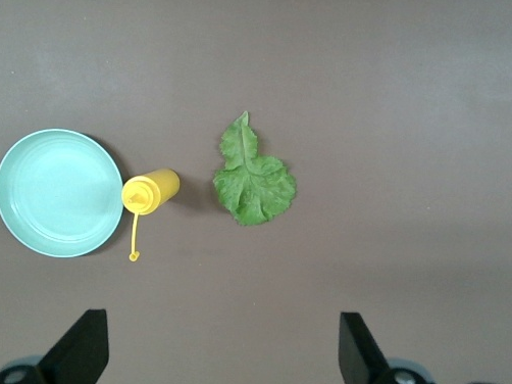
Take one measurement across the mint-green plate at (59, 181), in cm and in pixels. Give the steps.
Real size ~ 19.8 cm
Opposite edges: (58, 129), (58, 256)
Size in pixels = 256 - 129 = 127 px
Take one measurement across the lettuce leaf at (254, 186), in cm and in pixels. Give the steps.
Real size ~ 14.3 cm
Opposite edges: (221, 140), (275, 215)
Size in pixels = sqrt((275 - 221)**2 + (215 - 140)**2) = 92 px
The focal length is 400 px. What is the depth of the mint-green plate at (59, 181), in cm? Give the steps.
Depth = focal length * real size / size in pixels = 400 * 19.8 / 127 = 62.4 cm
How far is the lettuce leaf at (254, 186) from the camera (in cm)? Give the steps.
Depth = focal length * real size / size in pixels = 400 * 14.3 / 92 = 62.2 cm
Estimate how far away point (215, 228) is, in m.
0.62
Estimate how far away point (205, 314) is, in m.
0.64
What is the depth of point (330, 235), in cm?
62.1
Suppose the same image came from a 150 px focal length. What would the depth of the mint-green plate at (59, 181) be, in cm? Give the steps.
Depth = focal length * real size / size in pixels = 150 * 19.8 / 127 = 23.4 cm
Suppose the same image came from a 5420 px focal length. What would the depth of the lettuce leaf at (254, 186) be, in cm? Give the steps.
Depth = focal length * real size / size in pixels = 5420 * 14.3 / 92 = 842.5 cm
